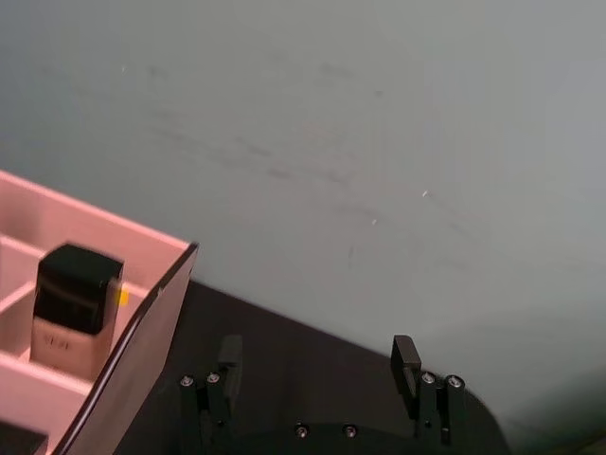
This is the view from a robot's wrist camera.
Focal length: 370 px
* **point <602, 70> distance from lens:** 34.1 cm.
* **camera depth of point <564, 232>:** 40.5 cm.
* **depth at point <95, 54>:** 39.1 cm.
